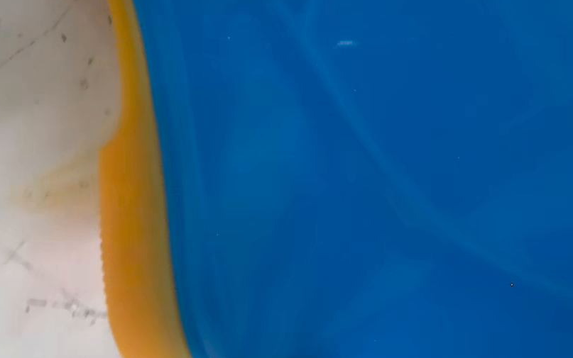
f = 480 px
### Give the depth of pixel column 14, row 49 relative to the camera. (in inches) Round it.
About 6 inches from the camera.

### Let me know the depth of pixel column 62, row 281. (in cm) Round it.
Roughly 16 centimetres.

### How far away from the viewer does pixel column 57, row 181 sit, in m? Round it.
Somewhere near 0.16 metres.

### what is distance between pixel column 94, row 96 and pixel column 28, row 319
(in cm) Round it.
Estimated: 7 centimetres.

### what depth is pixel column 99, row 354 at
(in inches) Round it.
Looks like 7 inches.

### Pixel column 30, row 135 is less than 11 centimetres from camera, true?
no

